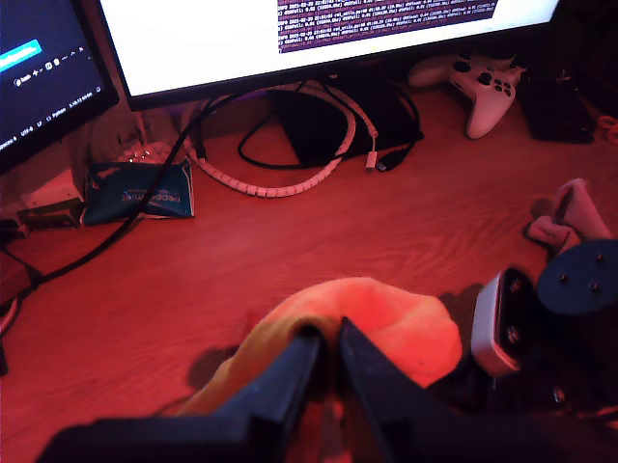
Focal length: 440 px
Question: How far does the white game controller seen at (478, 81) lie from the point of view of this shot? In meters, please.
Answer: ~0.619 m.

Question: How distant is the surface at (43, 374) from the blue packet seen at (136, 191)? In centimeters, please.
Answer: ~20.2 cm.

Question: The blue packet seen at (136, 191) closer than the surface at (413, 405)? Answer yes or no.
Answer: No.

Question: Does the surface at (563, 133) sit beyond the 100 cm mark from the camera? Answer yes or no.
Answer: No.

